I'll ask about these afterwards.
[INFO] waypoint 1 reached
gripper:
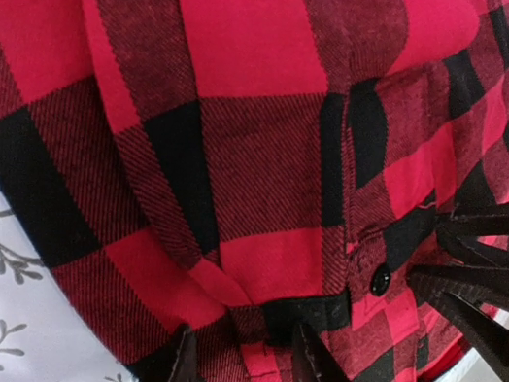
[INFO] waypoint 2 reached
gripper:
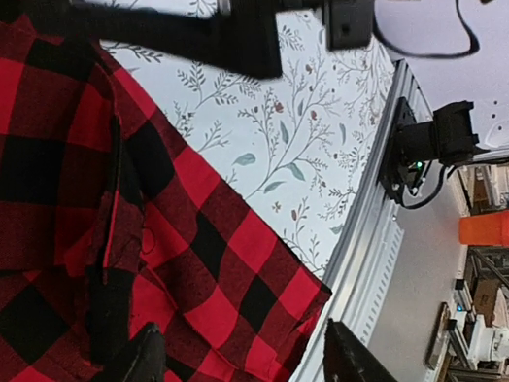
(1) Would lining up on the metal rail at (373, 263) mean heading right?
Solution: Yep
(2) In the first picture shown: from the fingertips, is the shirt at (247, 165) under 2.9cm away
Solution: Nope
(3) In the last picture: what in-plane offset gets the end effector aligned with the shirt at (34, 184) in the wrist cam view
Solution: Left 12.2cm; up 0.7cm
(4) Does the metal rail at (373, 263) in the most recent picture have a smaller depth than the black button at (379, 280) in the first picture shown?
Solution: Nope
